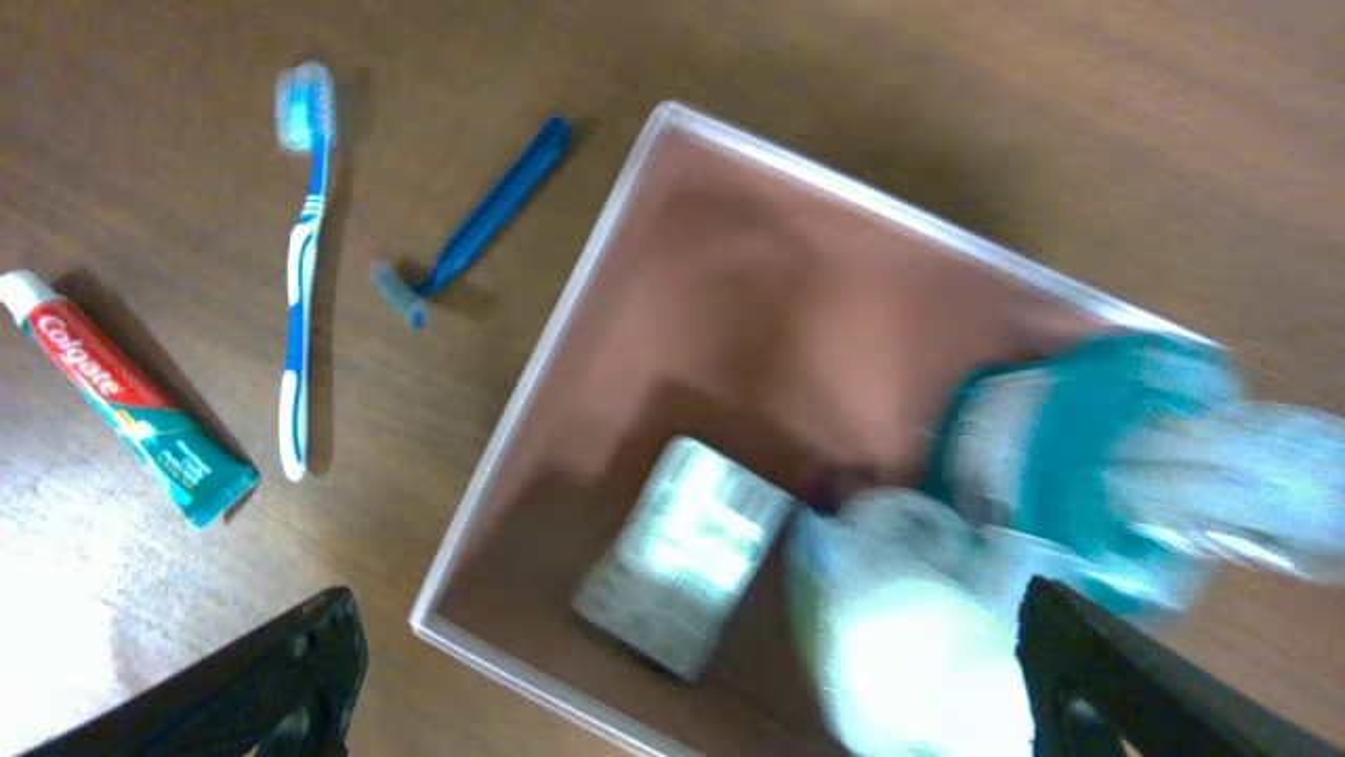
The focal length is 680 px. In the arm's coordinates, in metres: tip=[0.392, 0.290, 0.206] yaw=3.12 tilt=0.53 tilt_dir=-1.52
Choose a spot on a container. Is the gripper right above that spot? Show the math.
Container: at (782, 314)
Spot straight below the gripper: (686, 507)
Offset right in the image ≈ 0.043 m
Offset up in the image ≈ 0.084 m
Image right, in the arm's axes = (cos(yaw), sin(yaw)) = (cos(3.12), sin(3.12)) = (-1.000, 0.022)
Image up, in the arm's axes = (-sin(yaw), cos(yaw)) = (-0.022, -1.000)
Move = offset right · image right + offset up · image up = 0.043 · (-1.000, 0.022) + 0.084 · (-0.022, -1.000) = (-0.045, -0.083) m
New position = tip + move = (0.392, 0.290) + (-0.045, -0.083) = (0.347, 0.207) m
Length of the move = √((-0.045)² + (-0.083)²) = 0.094 m
Lined up (within 0.02 m)? 0.094 ≥ 0.02, so no
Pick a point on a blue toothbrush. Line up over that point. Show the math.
Blue toothbrush: at (305, 91)
Spot straight below the gripper: (686, 507)
Offset right in the image ≈ -0.179 m
Offset up in the image ≈ 0.189 m
Image right, in the arm's axes = (cos(yaw), sin(yaw)) = (cos(3.12), sin(3.12)) = (-1.000, 0.022)
Image up, in the arm's axes = (-sin(yaw), cos(yaw)) = (-0.022, -1.000)
Move = offset right · image right + offset up · image up = -0.179 · (-1.000, 0.022) + 0.189 · (-0.022, -1.000) = (0.175, -0.193) m
New position = tip + move = (0.392, 0.290) + (0.175, -0.193) = (0.567, 0.097) m
Length of the move = √(0.175² + (-0.193)²) = 0.261 m
Lined up before moving (within 0.02 m)? 0.261 ≥ 0.02, so no
